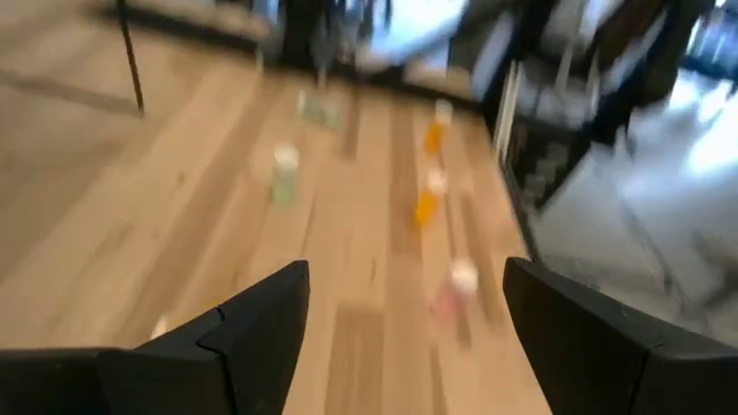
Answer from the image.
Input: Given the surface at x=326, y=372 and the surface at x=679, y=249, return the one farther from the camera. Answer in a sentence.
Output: Between the surface at x=326, y=372 and the surface at x=679, y=249, the greater distance from the camera belongs to the surface at x=679, y=249.
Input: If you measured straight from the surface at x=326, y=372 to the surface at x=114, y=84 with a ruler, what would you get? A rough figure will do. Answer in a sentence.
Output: Measured point to point, the surface at x=326, y=372 and the surface at x=114, y=84 are 48 cm apart.
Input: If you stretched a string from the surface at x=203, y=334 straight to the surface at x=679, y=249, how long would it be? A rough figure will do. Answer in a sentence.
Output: The real-world distance between the surface at x=203, y=334 and the surface at x=679, y=249 is approximately 285 cm.
